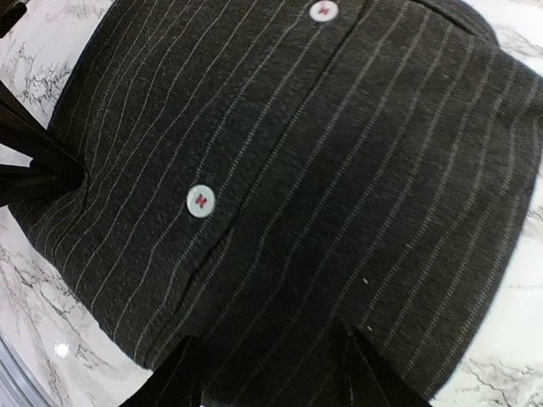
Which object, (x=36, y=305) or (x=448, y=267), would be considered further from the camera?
(x=36, y=305)

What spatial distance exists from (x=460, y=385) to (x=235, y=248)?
131mm

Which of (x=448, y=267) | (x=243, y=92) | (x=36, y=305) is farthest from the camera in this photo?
(x=36, y=305)

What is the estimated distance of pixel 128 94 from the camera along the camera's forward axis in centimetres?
12.7

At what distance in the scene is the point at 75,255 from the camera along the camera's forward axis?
0.12 metres

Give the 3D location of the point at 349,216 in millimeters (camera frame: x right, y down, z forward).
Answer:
(29, 5, 97)

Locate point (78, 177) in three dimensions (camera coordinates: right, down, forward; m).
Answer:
(-0.103, -0.013, 0.139)

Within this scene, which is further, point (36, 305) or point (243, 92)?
point (36, 305)

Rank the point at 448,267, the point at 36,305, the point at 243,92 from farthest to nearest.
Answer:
the point at 36,305, the point at 243,92, the point at 448,267

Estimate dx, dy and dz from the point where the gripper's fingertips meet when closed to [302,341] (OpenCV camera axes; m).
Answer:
(0.012, -0.001, 0.003)

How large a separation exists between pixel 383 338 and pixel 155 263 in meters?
0.09

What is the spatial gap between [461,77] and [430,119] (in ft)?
0.09

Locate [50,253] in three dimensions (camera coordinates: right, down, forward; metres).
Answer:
(-0.116, 0.028, 0.128)

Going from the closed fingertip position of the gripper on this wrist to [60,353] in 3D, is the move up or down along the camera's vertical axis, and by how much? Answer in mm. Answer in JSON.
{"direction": "down", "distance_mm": 53}

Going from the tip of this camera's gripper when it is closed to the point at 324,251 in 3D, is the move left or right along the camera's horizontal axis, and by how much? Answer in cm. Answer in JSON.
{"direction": "right", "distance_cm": 1.9}

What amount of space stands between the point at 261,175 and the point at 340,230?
0.03 m

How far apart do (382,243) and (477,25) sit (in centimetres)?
11.0

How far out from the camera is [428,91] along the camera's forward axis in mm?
95

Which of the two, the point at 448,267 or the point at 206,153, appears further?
the point at 206,153

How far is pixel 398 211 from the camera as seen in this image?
0.306 ft

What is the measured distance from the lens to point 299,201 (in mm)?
101

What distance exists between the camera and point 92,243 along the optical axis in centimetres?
12.4

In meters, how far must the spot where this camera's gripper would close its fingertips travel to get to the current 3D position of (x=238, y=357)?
0.01

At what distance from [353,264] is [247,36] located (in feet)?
0.33

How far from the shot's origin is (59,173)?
0.429 ft

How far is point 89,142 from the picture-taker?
13.7cm

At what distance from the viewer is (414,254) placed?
0.296 ft
